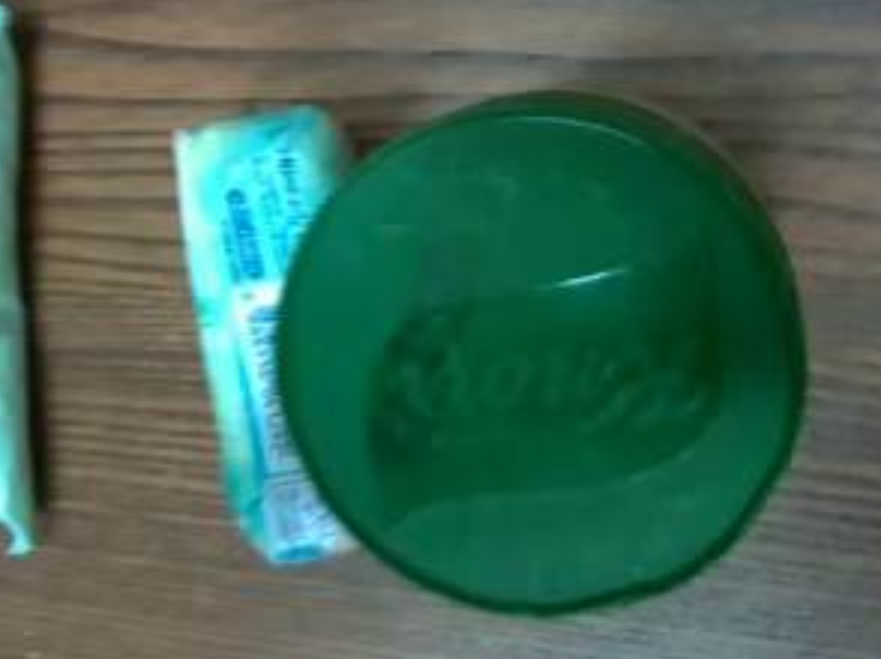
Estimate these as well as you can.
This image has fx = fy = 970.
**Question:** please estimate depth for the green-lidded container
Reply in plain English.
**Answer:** Somewhere near 116 millimeters.

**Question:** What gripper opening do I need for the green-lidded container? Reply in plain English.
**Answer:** Probably around 63 millimeters.

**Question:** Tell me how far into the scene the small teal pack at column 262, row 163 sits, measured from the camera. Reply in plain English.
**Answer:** The small teal pack at column 262, row 163 sits about 153 millimeters away.

